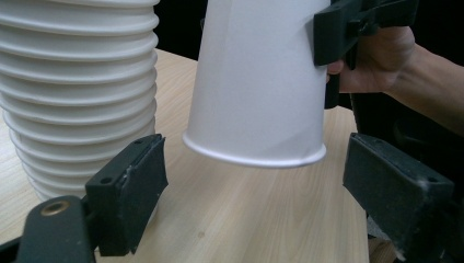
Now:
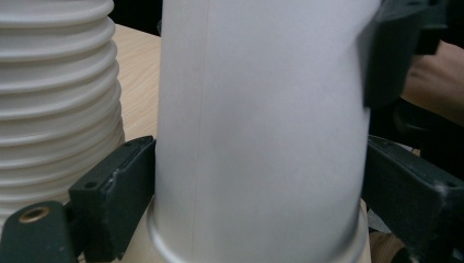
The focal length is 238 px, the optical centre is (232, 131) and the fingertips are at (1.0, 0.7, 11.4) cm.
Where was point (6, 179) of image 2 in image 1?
[58, 170]
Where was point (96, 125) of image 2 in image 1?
[137, 134]
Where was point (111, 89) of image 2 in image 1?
[148, 105]
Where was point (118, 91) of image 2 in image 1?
[153, 107]
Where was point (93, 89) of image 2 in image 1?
[134, 106]
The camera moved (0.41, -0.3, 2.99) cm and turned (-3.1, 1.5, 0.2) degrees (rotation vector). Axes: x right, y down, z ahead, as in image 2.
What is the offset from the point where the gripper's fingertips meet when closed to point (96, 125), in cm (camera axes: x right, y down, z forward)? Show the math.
Same point in image 1: (137, 134)
Lens distortion: small
Without the rotation = (137, 134) rotated by (3.1, -1.5, -0.2) degrees = (130, 121)
Shift in x = 130 - 96 = 34 px
Pixels from centre = 130 - 232 = -102 px
Depth = (focal length * move right - pixels from centre * move ahead) / shift = (238 * 0.41 - (-102) * 2.99) / 34 = (97.58 - (-304.98)) / 34 = 402.56 / 34 = 11.8 cm
Right of the camera = (x - centre x) * depth / focal length = (96 - 232) * 11.8 / 238 = -6.7 cm
Down from the camera = (y - centre y) * depth / focal length = (125 - 131) * 11.8 / 238 = -0.3 cm
Offset = (right, down, depth) - fingertips = (-6.7, -0.3, 11.8) - (1.0, 0.7, 11.4) = (-7.7, -1.0, 0.4) cm
Between the fingers? no
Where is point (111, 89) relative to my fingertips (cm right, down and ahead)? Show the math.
Same point in image 1: (148, 105)
Lens distortion: small
Without the rotation = (148, 105) rotated by (3.1, -1.5, -0.2) degrees = (140, 92)
Shift in x = 140 - 111 = 29 px
Pixels from centre = 140 - 232 = -92 px
Depth = (focal length * move right - pixels from centre * move ahead) / shift = (238 * 0.41 - (-92) * 2.99) / 29 = (97.58 - (-275.08)) / 29 = 372.66 / 29 = 12.9 cm
Right of the camera = (x - centre x) * depth / focal length = (111 - 232) * 12.9 / 238 = -6.6 cm
Down from the camera = (y - centre y) * depth / focal length = (89 - 131) * 12.9 / 238 = -2.3 cm
Offset = (right, down, depth) - fingertips = (-6.6, -2.3, 12.9) - (1.0, 0.7, 11.4) = (-7.6, -3.0, 1.5) cm
Between the fingers? no
